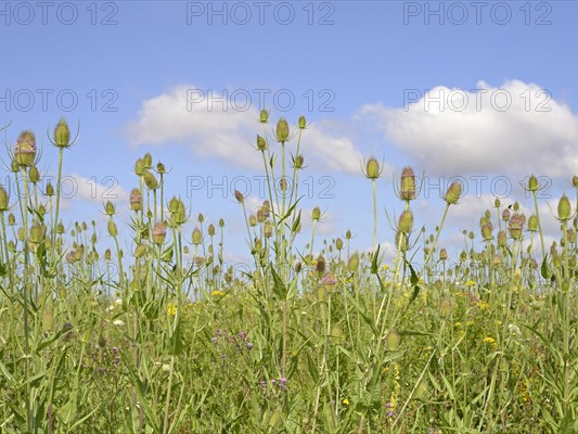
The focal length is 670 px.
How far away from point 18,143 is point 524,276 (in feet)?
11.7

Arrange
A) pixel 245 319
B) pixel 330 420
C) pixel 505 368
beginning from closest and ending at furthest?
pixel 330 420 → pixel 505 368 → pixel 245 319

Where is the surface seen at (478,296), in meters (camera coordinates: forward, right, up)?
(5.50, 1.56, -0.65)

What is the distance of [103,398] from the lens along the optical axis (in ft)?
12.2

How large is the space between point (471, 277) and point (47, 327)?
4641mm

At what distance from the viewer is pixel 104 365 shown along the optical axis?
4.37 m

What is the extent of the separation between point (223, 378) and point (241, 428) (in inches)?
25.0

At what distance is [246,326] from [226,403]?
520 mm

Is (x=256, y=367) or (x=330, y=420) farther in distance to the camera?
(x=256, y=367)

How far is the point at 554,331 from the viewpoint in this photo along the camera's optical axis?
3.05 meters

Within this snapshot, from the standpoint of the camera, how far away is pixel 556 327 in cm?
310

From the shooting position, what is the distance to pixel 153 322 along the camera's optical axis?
3.28 metres

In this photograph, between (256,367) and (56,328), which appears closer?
(56,328)

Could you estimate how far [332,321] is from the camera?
4569mm

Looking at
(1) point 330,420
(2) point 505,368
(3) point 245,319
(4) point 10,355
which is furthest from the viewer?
(3) point 245,319

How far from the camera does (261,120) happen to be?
13.0ft

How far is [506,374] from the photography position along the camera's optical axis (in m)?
3.62

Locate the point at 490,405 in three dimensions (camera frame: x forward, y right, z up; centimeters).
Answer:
(317, 95, -89)

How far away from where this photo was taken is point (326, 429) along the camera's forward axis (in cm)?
288

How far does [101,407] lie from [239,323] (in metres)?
1.79

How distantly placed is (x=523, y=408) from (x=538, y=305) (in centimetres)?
65

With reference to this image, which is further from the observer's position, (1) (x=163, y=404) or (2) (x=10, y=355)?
(2) (x=10, y=355)

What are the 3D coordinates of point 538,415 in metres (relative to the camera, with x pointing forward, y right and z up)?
(3.95, 1.47, -1.17)
